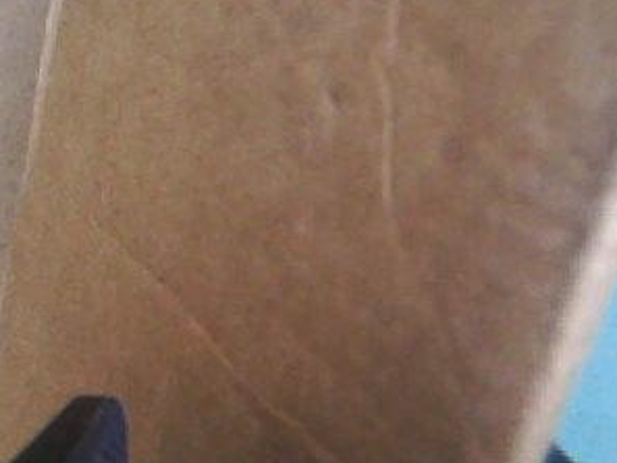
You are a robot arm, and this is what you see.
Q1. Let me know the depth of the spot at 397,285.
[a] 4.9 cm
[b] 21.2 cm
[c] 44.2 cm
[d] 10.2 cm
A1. [d]

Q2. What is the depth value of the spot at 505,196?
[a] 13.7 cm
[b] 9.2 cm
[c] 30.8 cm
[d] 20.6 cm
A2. [b]

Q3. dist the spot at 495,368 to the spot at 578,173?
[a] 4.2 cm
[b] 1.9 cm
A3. [b]

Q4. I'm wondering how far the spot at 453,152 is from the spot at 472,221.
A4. 0.7 cm

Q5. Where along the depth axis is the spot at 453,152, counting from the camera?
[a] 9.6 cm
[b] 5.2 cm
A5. [a]

